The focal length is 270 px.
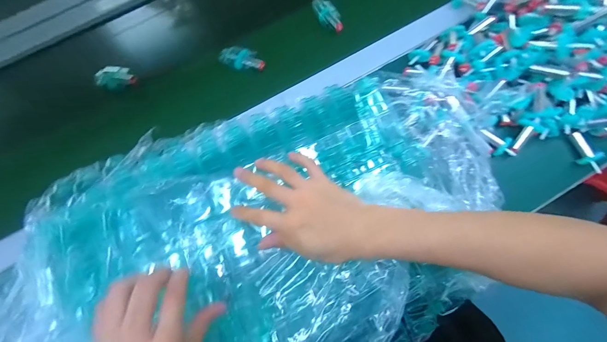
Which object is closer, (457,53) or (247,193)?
(247,193)

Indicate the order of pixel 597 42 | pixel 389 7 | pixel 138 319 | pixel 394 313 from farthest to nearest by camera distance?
1. pixel 389 7
2. pixel 597 42
3. pixel 394 313
4. pixel 138 319

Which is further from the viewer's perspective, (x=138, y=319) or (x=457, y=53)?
(x=457, y=53)

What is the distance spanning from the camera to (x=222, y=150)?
0.372m

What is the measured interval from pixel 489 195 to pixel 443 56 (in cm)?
21.5

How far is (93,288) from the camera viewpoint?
0.976 feet

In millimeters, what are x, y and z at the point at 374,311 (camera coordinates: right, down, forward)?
(85, 168, 318)

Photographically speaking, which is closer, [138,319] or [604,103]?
[138,319]

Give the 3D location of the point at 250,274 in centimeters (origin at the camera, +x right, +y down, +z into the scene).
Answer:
(-6.5, 12.7, 32.5)

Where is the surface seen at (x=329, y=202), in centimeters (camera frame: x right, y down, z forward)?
(2.9, 3.5, 29.6)

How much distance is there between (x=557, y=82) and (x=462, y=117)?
0.130 meters

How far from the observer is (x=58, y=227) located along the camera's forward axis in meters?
0.329

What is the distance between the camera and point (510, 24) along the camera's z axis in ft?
1.313

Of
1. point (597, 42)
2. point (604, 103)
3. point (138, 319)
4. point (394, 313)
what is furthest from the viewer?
point (604, 103)

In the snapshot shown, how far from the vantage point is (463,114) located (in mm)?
362

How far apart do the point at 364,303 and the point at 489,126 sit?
0.989 ft

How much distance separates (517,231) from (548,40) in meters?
0.273

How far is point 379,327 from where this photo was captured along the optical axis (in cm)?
29.8

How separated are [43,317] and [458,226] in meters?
0.450

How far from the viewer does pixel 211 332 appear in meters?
0.302

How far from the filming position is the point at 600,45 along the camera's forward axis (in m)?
0.339

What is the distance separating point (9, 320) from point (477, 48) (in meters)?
0.663

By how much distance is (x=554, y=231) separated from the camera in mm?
259
